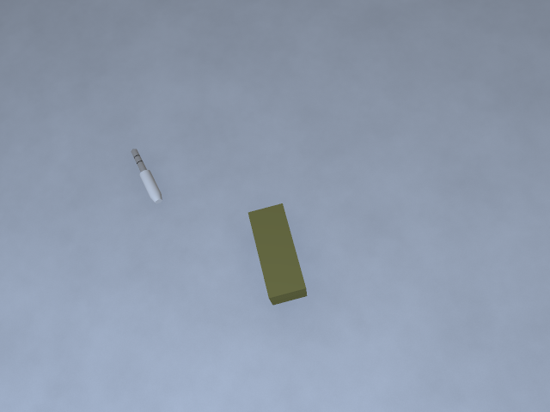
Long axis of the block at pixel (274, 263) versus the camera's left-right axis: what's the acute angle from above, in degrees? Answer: 76 degrees
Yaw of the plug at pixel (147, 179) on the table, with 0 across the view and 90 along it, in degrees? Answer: 61 degrees
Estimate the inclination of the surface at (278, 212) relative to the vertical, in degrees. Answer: 90 degrees
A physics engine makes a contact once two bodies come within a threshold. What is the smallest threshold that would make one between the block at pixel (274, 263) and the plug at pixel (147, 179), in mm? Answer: 92 mm
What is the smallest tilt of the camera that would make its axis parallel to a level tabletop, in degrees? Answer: 68 degrees
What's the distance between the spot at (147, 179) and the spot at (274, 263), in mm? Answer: 157 mm
